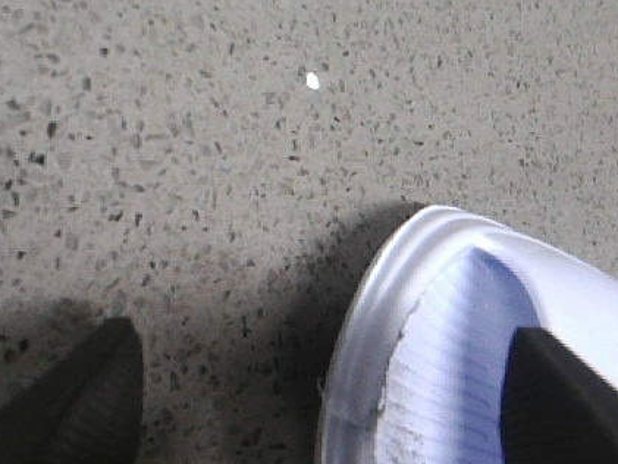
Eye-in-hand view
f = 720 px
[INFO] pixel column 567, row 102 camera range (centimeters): 26.8
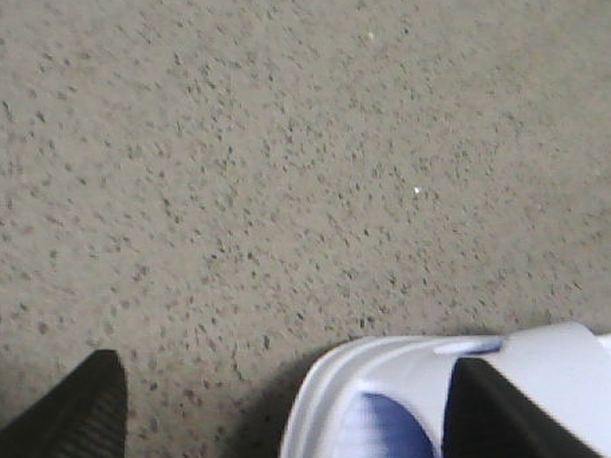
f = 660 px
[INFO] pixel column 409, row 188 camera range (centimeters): 28.4
